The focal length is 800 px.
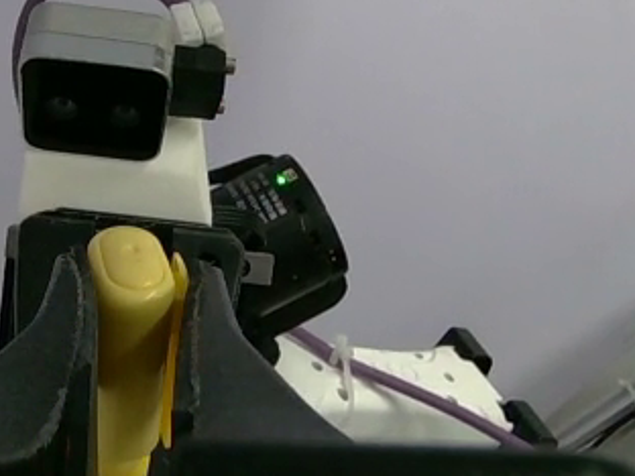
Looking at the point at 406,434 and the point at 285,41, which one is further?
the point at 285,41

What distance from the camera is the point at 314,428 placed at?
0.079m

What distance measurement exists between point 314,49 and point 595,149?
11.49 inches

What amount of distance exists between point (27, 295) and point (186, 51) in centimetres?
8.4

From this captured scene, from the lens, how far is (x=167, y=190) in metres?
0.241

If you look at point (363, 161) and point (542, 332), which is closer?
point (363, 161)

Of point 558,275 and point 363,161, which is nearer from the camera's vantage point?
point 363,161

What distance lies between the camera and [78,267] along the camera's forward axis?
5.21 inches

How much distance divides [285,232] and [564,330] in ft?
2.032

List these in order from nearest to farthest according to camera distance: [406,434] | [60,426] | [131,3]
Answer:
[60,426] < [406,434] < [131,3]

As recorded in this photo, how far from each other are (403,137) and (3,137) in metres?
0.389

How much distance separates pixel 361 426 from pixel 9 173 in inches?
19.03

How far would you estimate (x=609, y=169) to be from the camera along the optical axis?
82.6cm

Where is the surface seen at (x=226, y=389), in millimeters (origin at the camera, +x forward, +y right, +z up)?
(89, -10, -17)

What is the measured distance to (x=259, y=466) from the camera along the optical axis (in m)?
0.038

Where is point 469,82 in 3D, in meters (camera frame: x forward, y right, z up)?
(0.778, 0.141, 0.148)

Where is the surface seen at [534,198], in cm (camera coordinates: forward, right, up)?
(82.4, 20.9, 4.0)

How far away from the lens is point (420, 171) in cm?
79.9

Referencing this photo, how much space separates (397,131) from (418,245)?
0.118m

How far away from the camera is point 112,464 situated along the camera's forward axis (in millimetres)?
148

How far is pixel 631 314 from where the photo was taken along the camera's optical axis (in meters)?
0.880

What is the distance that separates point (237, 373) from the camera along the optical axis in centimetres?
9.3

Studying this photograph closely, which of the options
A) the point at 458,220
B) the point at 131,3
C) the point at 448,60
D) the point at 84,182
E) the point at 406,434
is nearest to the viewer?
the point at 84,182
